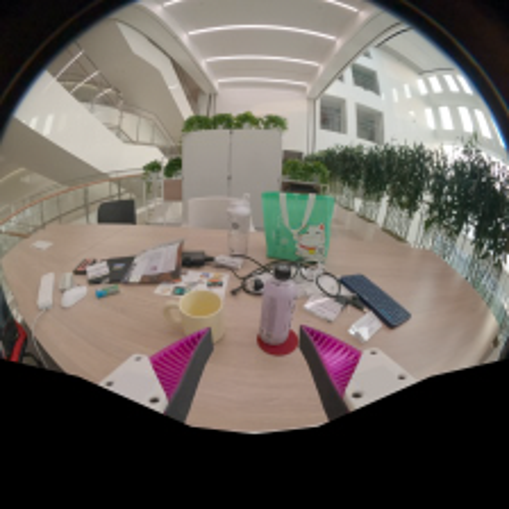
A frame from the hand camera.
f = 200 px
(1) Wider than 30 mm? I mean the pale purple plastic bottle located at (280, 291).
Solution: yep
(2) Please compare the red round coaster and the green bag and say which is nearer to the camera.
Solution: the red round coaster
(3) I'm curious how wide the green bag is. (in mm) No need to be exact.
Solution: 241 mm
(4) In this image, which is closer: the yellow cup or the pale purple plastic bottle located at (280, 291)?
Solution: the pale purple plastic bottle
